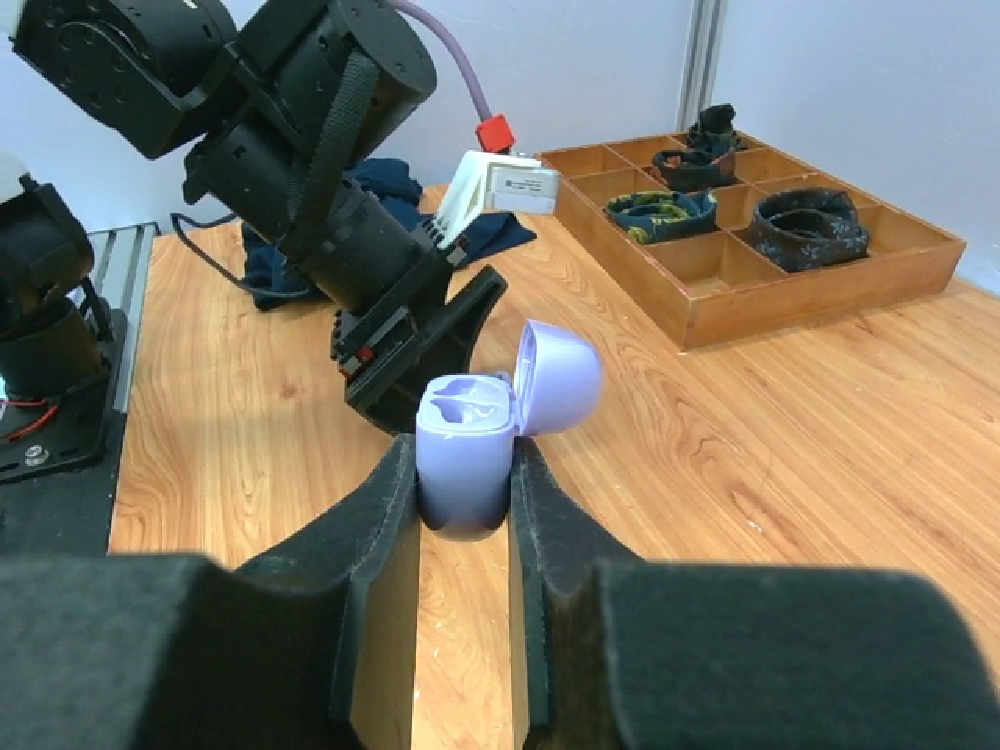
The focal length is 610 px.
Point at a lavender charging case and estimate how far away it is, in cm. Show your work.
Pixel: (471, 414)
Edges: (421, 508), (564, 331)
Span in the image = sqrt((564 - 421)**2 + (508 - 331)**2) = 228 px
Physical span ~ 4.6 cm
Depth = focal length * physical span / span in the image = 610 * 4.6 / 228 = 12.3 cm
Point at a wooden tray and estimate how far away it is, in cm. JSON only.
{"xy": [716, 272], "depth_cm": 55.4}
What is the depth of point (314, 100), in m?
0.264
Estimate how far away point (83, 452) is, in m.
0.400
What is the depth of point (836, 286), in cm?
48.7
